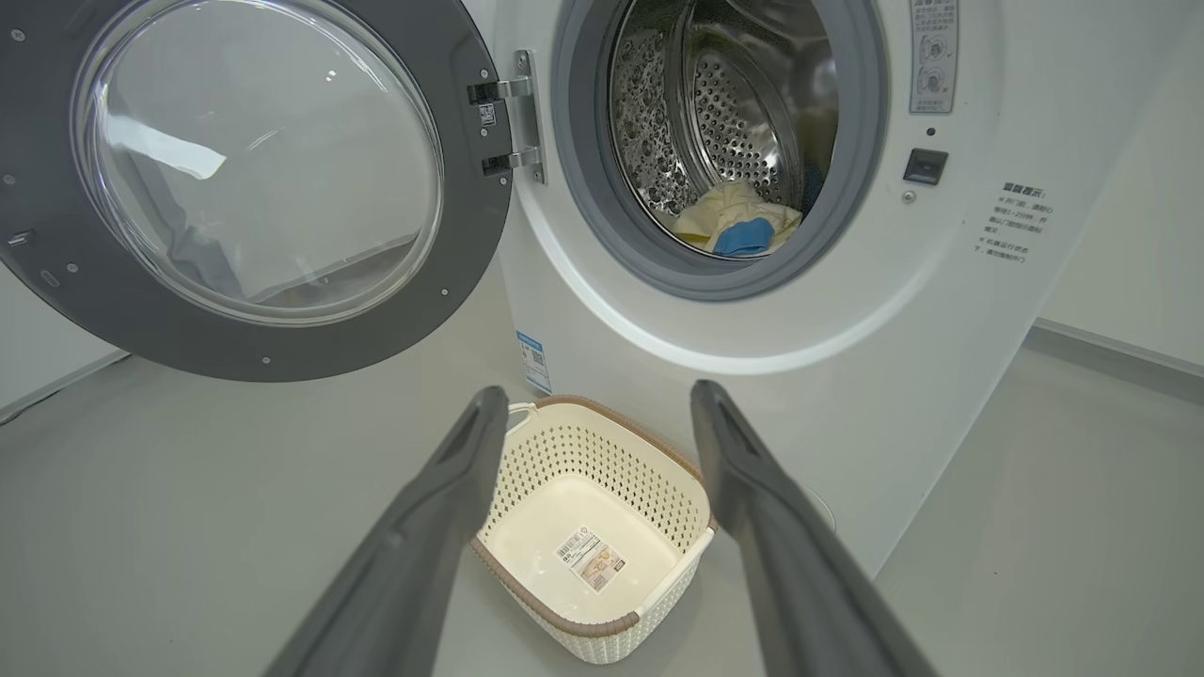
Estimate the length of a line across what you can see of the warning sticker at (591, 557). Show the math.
Physical size ≈ 7.4 cm
Endpoints: (569, 537), (613, 578)
Size in the image = sqrt((613 - 569)^2 + (578 - 537)^2) = 60 px
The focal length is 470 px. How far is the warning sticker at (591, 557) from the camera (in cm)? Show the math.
Depth = focal length * physical size / size in the image = 470 * 7.4 / 60 = 58.0 cm
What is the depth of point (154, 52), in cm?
31.9
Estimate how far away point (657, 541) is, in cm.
58.0
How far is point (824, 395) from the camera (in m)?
0.42
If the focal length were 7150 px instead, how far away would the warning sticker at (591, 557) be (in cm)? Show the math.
Depth = focal length * physical size / size in the image = 7150 * 7.4 / 60 = 881.8 cm
